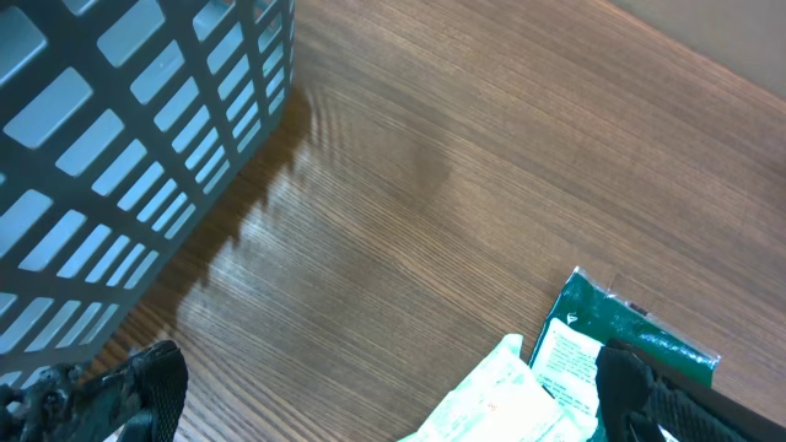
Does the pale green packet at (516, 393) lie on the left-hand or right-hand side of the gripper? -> Going by the photo, right.
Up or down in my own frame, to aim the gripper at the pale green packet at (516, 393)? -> Go down.
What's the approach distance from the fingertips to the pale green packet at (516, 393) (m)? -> Still 0.127 metres.
